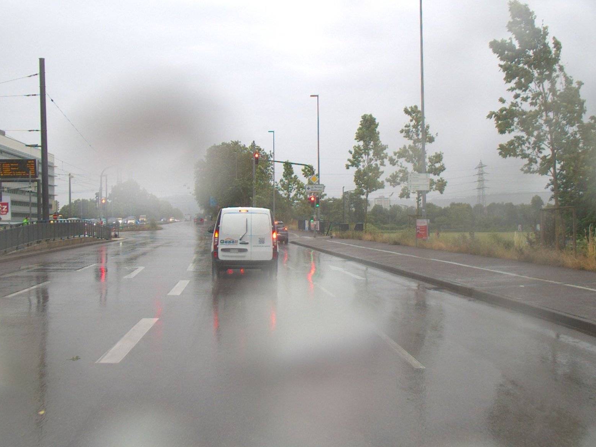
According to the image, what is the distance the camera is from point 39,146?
29750 millimetres

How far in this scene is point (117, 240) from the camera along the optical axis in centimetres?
4396

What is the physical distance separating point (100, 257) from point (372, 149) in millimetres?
20374

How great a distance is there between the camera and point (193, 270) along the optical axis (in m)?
15.5

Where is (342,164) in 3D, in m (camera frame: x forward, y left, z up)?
(50.52, -3.62, 4.56)

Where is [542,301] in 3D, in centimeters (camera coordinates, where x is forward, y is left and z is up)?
(1093, -426, -130)

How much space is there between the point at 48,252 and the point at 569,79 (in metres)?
20.8

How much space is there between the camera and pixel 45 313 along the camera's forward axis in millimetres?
9779

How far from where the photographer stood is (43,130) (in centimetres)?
2963

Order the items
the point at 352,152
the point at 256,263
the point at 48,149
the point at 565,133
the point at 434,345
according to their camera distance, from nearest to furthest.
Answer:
the point at 434,345, the point at 256,263, the point at 565,133, the point at 48,149, the point at 352,152

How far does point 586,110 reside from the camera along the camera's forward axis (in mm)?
18930

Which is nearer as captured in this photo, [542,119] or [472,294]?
[472,294]

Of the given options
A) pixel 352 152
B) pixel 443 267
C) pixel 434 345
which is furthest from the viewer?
pixel 352 152

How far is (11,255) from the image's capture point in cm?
2239

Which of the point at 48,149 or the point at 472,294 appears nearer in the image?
the point at 472,294

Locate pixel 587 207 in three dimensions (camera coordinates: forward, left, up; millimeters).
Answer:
(58305, -26863, 1359)

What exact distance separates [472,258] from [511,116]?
4.53 metres

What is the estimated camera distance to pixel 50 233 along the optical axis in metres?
28.4

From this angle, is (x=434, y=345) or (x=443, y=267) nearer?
(x=434, y=345)

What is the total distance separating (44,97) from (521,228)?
22436mm

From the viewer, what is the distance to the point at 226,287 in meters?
15.8

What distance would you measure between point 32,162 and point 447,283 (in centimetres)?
2026

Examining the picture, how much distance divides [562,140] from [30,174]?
67.2 feet
